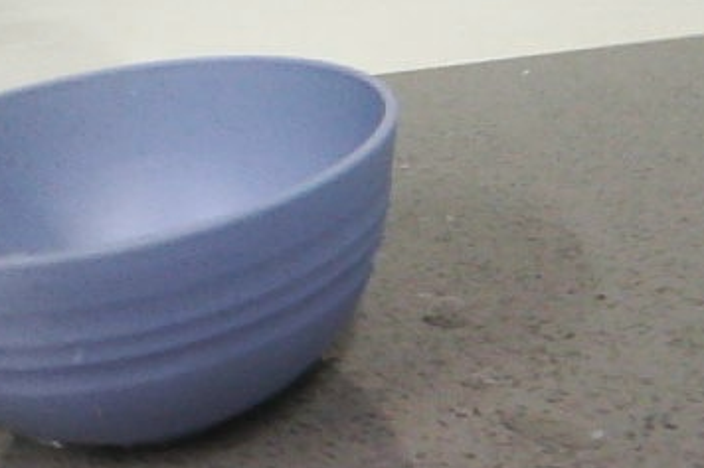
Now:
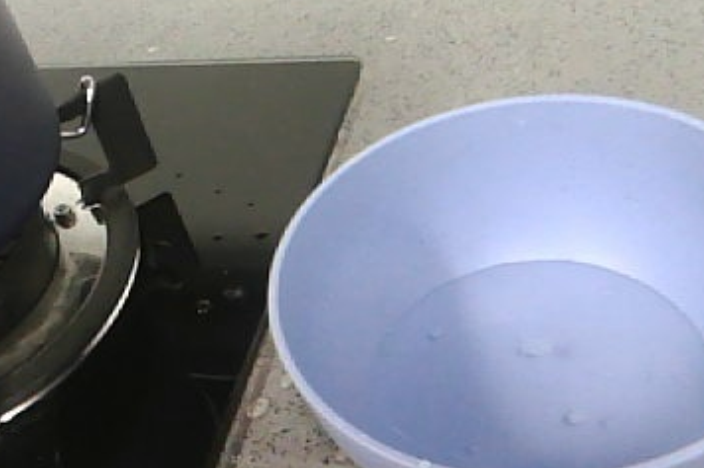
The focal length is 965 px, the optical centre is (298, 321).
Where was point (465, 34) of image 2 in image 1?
hidden
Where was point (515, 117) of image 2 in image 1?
[123, 84]
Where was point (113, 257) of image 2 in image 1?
out of view
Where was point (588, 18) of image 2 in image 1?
hidden
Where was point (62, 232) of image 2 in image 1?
out of view
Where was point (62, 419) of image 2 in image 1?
out of view
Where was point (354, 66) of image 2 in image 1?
hidden
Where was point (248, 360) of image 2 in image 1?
out of view
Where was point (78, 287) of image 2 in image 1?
out of view
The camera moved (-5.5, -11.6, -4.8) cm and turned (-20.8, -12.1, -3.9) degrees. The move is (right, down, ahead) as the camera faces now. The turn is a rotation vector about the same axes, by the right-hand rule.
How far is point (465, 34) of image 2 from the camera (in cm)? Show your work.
In image 1: hidden, so can't triangulate
Depth ≈ 47.5 cm
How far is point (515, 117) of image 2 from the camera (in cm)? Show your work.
In image 1: (123, 84)
Lens distortion: small
Corrected for the turn = (123, 84) rotated by (20.8, 12.1, 3.9) degrees = (351, -345)
Disparity in y = -345 - 117 = -462 px
Pixels from centre = -345 - 321 = -666 px
Depth = (focal length * move down - pixels from centre * move ahead) / disparity = (965 * (-11.6) - (-666) * (-4.8)) / (-462) = (-11194 - 3196.8) / (-462) = -14390.8 / (-462) = 31.1 cm
